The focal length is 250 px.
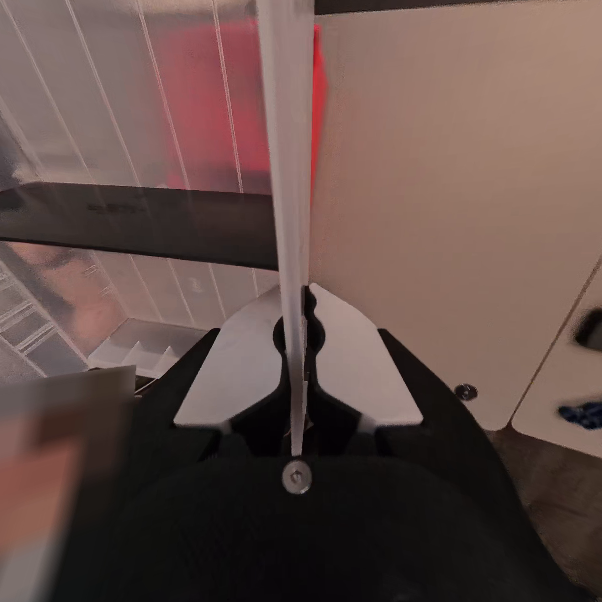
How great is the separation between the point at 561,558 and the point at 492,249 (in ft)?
6.214

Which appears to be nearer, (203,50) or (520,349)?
(203,50)

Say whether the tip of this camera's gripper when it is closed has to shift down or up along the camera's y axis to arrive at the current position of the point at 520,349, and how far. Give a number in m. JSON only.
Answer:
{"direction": "down", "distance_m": 0.082}

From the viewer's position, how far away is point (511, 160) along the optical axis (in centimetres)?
32.9

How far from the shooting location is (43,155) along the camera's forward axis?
160 millimetres

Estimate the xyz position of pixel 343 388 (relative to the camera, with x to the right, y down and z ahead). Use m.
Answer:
(0.012, 0.025, 0.073)

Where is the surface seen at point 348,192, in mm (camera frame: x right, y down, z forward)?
(76, -173, 404)

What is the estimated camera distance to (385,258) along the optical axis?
418 mm

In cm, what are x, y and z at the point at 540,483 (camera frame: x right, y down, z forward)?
(110.4, 84.0, 116.4)

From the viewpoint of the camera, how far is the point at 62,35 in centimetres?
11.8

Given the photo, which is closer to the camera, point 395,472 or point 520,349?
point 395,472

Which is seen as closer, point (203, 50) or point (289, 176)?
point (289, 176)

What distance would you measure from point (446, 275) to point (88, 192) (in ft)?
1.422

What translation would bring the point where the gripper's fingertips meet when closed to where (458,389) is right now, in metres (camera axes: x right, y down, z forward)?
(0.280, 0.163, 0.301)

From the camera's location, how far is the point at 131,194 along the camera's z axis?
0.152 metres

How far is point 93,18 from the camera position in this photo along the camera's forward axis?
11.2 cm

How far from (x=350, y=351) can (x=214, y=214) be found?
99 mm

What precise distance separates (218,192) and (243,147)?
1.21 inches

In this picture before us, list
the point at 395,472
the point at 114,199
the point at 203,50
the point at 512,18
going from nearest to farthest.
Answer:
1. the point at 395,472
2. the point at 203,50
3. the point at 114,199
4. the point at 512,18

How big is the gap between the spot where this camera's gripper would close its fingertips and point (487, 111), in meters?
0.378

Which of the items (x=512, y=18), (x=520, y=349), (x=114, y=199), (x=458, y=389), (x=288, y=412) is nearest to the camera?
(x=288, y=412)

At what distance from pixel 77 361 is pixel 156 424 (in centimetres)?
23.3

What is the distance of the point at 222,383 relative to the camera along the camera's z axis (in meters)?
0.074

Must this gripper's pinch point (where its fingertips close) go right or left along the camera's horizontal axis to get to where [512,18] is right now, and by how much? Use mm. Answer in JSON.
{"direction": "right", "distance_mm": 245}

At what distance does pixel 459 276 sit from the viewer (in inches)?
15.39

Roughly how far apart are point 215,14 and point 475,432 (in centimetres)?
17.3

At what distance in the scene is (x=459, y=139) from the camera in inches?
13.35
